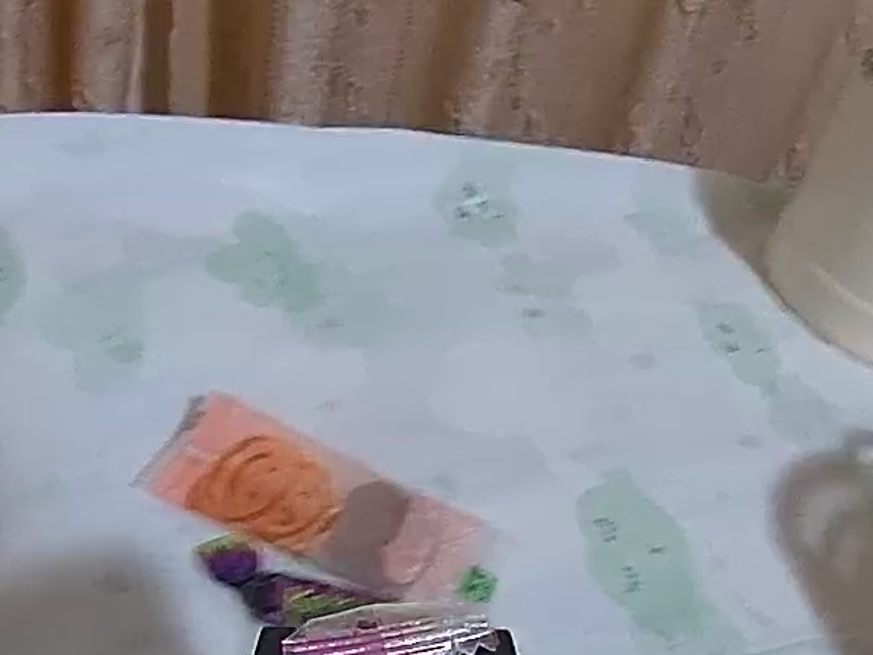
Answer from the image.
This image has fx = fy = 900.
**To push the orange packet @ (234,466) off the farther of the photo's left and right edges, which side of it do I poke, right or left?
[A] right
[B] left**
[B] left

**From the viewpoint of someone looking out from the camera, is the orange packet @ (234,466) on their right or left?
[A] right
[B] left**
[B] left

